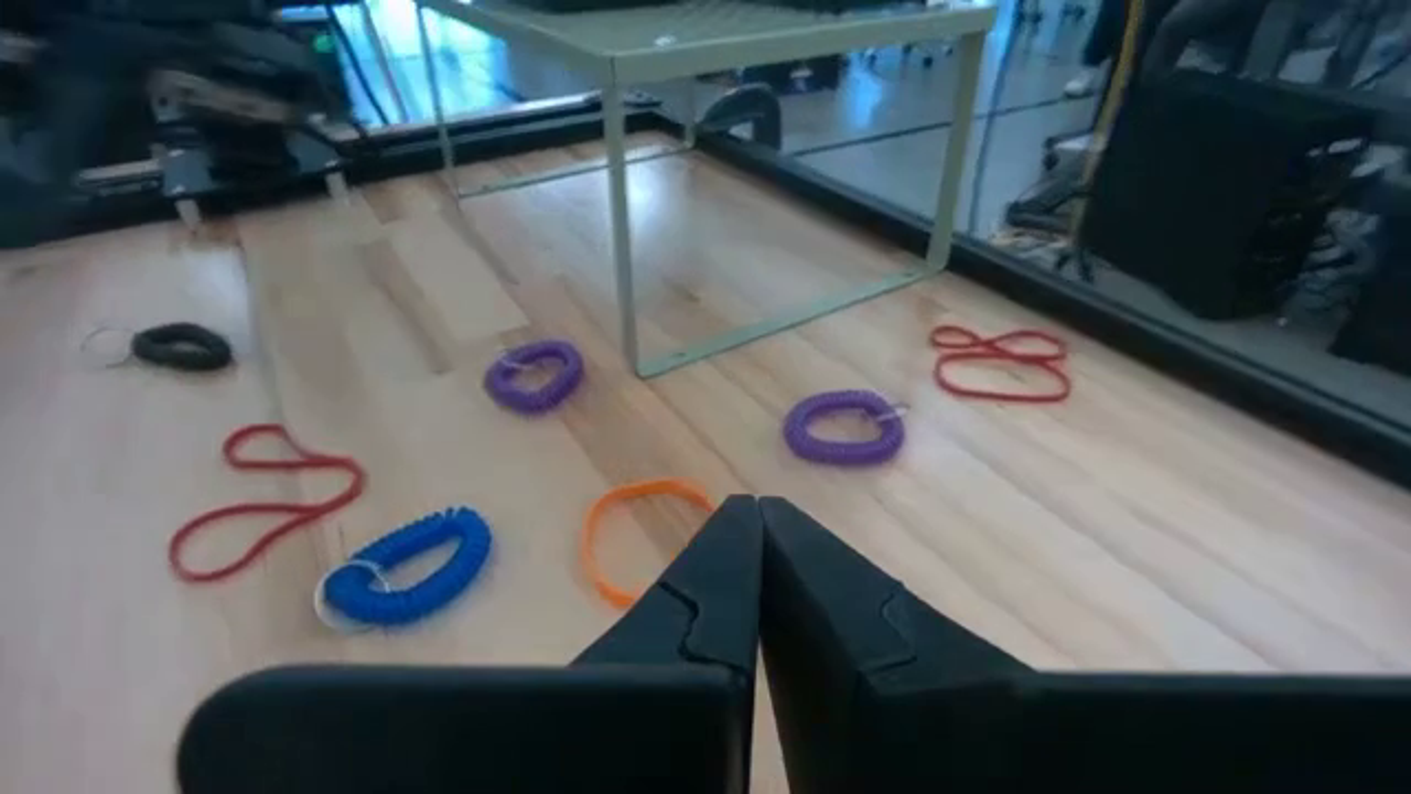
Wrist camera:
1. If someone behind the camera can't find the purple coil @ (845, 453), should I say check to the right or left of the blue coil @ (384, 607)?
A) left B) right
B) right
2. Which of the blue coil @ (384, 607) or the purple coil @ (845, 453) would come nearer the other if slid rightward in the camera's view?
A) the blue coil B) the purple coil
A) the blue coil
